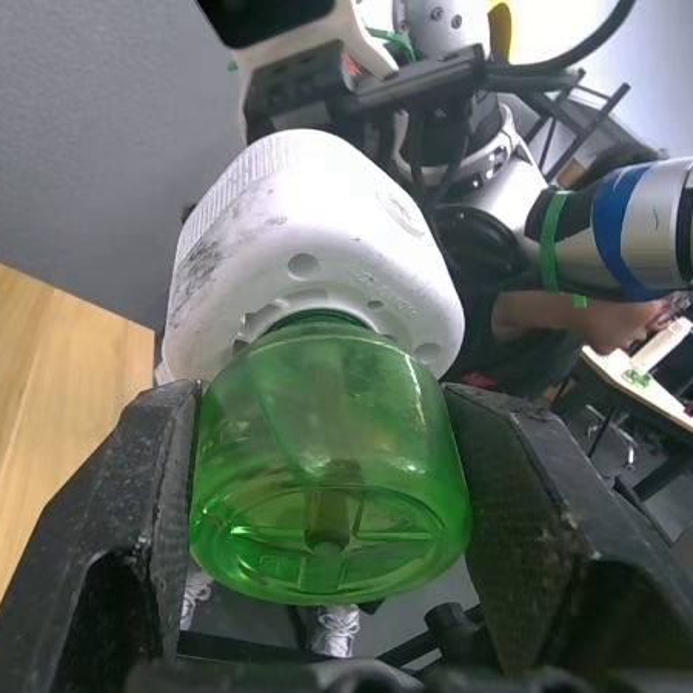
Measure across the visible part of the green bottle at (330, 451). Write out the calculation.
Real span ≈ 4.6 cm
Endpoints: (330, 322), (330, 602)
Span in the image = 602 - 322 = 280 px
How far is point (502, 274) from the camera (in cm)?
35.5
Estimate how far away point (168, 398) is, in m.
0.09
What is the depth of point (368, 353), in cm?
9.2
